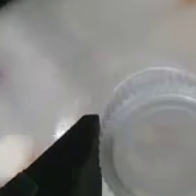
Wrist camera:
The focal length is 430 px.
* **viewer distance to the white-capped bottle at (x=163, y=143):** 9.1 cm.
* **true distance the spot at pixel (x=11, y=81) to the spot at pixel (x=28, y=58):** 3.5 cm.
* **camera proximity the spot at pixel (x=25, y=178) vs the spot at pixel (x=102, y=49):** The spot at pixel (x=25, y=178).
